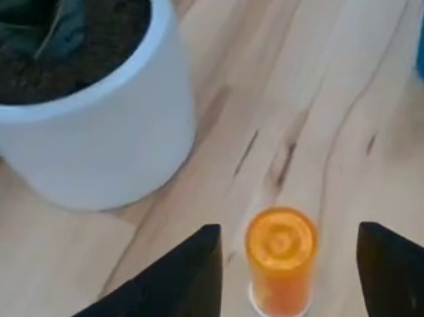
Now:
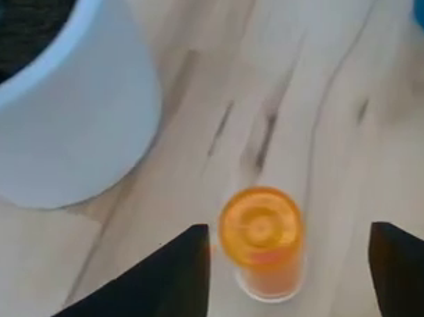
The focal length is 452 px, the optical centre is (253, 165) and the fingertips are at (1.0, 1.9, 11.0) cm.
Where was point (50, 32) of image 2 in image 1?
[123, 53]
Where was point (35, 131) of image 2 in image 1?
[100, 132]
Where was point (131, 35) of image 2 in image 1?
[179, 66]
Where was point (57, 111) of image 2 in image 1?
[120, 118]
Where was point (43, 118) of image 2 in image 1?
[109, 122]
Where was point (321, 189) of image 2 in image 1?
[333, 212]
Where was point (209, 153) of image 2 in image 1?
[235, 173]
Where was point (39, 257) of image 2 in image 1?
[76, 256]
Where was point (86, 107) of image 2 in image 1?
[142, 118]
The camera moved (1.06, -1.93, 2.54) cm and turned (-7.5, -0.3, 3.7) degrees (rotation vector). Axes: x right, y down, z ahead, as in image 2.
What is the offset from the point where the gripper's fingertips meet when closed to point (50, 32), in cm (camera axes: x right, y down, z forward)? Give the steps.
In image 1: (123, 53)
Lens distortion: small
Corrected for the turn = (123, 53) rotated by (7.5, 0.3, -3.7) degrees = (111, -3)
Shift in x = 111 − 50 = 61 px
Pixels from centre = 111 − 253 = -142 px
Depth = (focal length × move right − pixels from centre × move ahead) ÷ shift = (452 × 1.06 − (-142) × 2.54) ÷ 61 = (479.12 − (-360.68)) ÷ 61 = 839.8 ÷ 61 = 13.8 cm
Right of the camera = (x − centre x) × depth ÷ focal length = (50 − 253) × 13.8 ÷ 452 = -6.2 cm
Down from the camera = (y − centre y) × depth ÷ focal length = (32 − 165) × 13.8 ÷ 452 = -4.1 cm
Offset = (right, down, depth) − fingertips = (-6.2, -4.1, 13.8) − (1.0, 1.9, 11.0) = (-7.2, -6.0, 2.8) cm
Between the fingers? no
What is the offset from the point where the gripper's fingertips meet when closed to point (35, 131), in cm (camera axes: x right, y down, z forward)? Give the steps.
In image 1: (100, 132)
Lens distortion: small
Corrected for the turn = (100, 132) rotated by (7.5, 0.3, -3.7) degrees = (96, 82)
Shift in x = 96 − 35 = 61 px
Pixels from centre = 96 − 253 = -157 px
Depth = (focal length × move right − pixels from centre × move ahead) ÷ shift = (452 × 1.06 − (-157) × 2.54) ÷ 61 = (479.12 − (-398.78)) ÷ 61 = 877.9 ÷ 61 = 14.4 cm
Right of the camera = (x − centre x) × depth ÷ focal length = (35 − 253) × 14.4 ÷ 452 = -6.9 cm
Down from the camera = (y − centre y) × depth ÷ focal length = (131 − 165) × 14.4 ÷ 452 = -1.1 cm
Offset = (right, down, depth) − fingertips = (-6.9, -1.1, 14.4) − (1.0, 1.9, 11.0) = (-7.9, -3.0, 3.4) cm
Between the fingers? no
